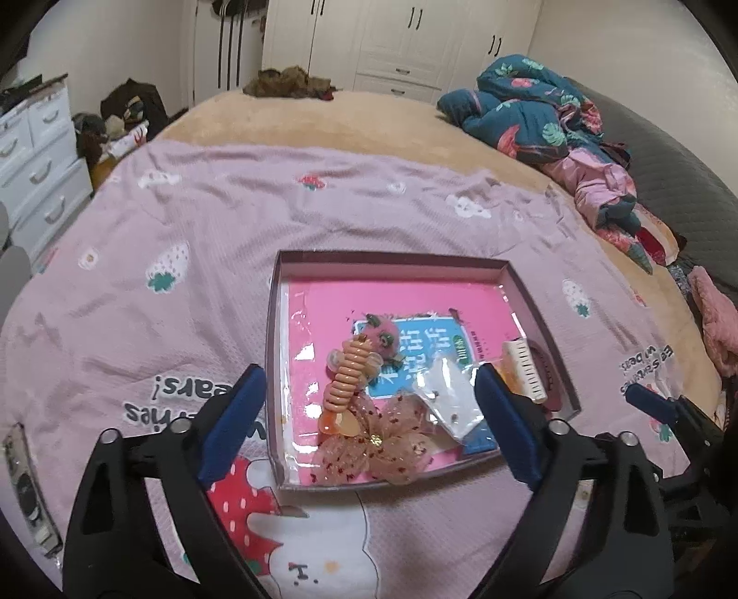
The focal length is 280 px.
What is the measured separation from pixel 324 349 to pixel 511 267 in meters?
0.269

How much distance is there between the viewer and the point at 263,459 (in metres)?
0.185

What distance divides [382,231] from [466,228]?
15.6 cm

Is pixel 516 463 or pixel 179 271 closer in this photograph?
pixel 516 463

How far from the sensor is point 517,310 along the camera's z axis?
33.9 cm

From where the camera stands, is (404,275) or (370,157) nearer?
(404,275)

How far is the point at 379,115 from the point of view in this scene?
3.013 ft

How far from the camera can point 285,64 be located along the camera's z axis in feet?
5.479

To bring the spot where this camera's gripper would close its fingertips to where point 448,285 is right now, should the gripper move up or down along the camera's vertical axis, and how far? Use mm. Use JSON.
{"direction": "up", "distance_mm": 46}

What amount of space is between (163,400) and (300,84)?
128.7 cm

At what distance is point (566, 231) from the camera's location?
54.5cm

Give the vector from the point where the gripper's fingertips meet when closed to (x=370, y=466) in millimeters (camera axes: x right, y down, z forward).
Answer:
(2, 87, 43)

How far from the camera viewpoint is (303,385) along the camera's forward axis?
0.234 m

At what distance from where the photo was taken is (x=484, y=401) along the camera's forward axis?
9.5 cm

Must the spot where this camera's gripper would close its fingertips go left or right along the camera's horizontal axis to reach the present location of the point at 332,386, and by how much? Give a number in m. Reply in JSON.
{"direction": "left", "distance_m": 0.027}

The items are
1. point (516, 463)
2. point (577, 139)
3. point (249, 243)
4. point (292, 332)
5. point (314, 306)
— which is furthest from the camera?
point (577, 139)

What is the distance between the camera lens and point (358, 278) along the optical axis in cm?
32.7

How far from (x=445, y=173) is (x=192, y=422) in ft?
1.996

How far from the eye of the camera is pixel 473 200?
0.509 meters

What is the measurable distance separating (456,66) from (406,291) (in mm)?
2640

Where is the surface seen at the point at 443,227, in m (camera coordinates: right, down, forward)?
(0.115, -0.102, 0.419)

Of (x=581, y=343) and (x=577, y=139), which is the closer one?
(x=581, y=343)

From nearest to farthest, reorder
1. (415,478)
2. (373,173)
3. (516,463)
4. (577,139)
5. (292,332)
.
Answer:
(516,463), (415,478), (292,332), (373,173), (577,139)

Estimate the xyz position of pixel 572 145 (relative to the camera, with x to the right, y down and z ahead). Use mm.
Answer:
(784, -573, 772)

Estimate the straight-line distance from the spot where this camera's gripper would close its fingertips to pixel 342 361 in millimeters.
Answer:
103

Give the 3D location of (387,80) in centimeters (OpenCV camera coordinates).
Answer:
(16.0, -182.7, 193.1)

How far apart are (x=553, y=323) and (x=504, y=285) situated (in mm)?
92
